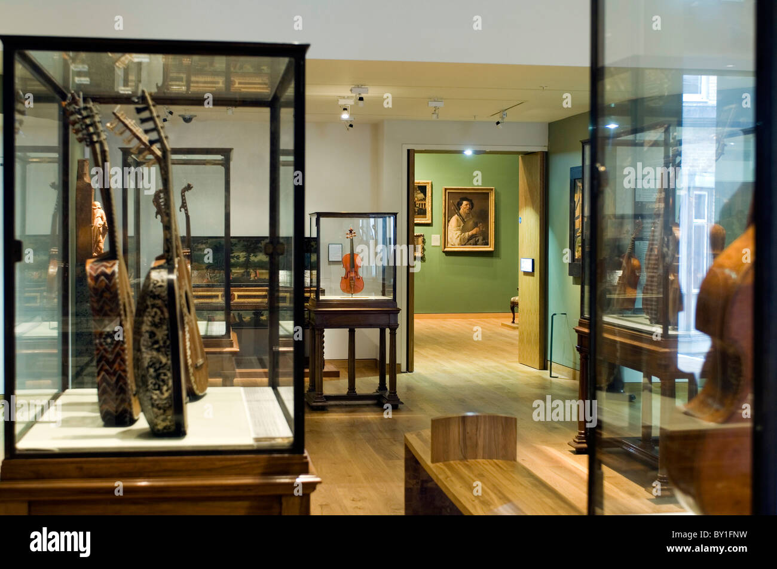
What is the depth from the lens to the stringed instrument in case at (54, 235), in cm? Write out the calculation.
Edge pixels: (55, 182), (52, 304)
Real size across the view ~ 34.3 cm
Size in the image = sqrt((55 - 52)**2 + (304 - 182)**2) = 122 px
Focal length ~ 780 px
Depth = focal length * real size / size in the image = 780 * 34.3 / 122 = 219.3 cm
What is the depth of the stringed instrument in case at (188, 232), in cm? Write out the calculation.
Edge pixels: (190, 183), (189, 272)
Real size across the view ~ 25.7 cm
Size in the image = sqrt((190 - 189)**2 + (272 - 183)**2) = 89 px
Depth = focal length * real size / size in the image = 780 * 25.7 / 89 = 225.2 cm
